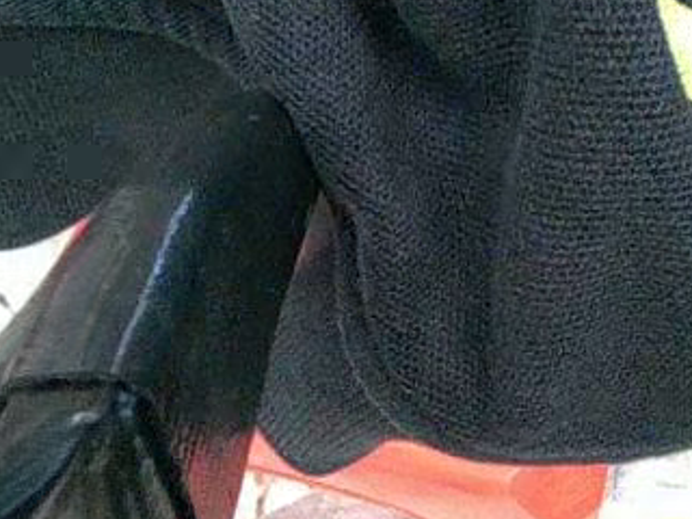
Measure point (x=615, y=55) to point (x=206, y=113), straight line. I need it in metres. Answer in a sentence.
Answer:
I'd say 0.042m.
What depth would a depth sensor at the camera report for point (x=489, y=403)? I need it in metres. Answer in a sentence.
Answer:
That's 0.096m.
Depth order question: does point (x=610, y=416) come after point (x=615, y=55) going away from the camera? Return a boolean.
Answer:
true
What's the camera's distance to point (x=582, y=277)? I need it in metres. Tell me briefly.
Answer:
Roughly 0.083m from the viewpoint.
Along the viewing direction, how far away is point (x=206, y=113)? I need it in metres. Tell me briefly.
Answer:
0.090m from the camera.
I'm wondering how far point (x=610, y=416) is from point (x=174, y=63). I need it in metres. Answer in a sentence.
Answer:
It comes to 0.074m.
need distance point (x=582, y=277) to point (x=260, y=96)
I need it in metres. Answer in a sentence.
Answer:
It's about 0.038m.
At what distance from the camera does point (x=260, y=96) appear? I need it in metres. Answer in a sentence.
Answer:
It's roughly 0.092m from the lens.
